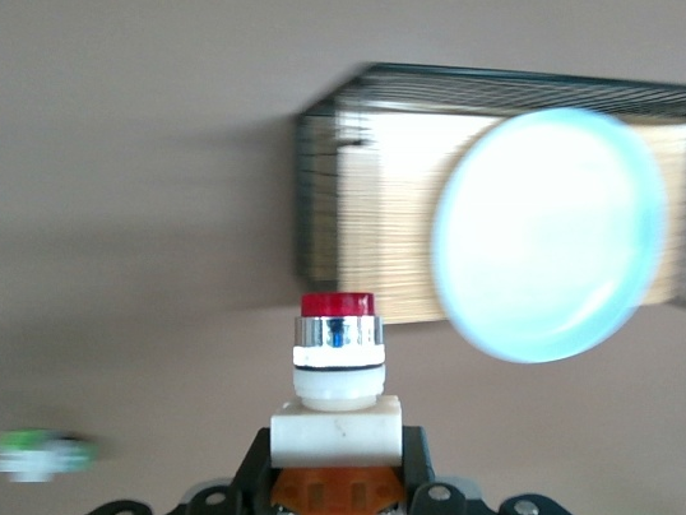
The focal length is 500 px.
Q1. If I'm looking through this camera, how far away is point 128,422? Tell me briefly.
A1. The camera sees point 128,422 at a depth of 488 mm.

Q2. Identify the one closer to the camera: the red button @ 338,365 or point 615,137. Use a full sentence.
A2. Between the red button @ 338,365 and point 615,137, the one closer to the camera is the red button @ 338,365.

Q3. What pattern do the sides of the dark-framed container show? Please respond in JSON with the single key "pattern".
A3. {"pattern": "thin parallel lines"}

Q4. How far do you reckon point 239,353 is from the red button @ 338,365? Use a full sentence.
A4. Taking depth into account, point 239,353 and the red button @ 338,365 are 370 mm apart.

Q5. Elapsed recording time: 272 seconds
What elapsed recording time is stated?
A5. 272 seconds

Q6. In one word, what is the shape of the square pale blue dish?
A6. Round

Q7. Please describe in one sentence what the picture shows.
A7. A gripper-mounted device with a red top is seen in front of a plain surface, with a pale blue round dish overlapping a dark-framed container and a small blurred green and white object at the left.

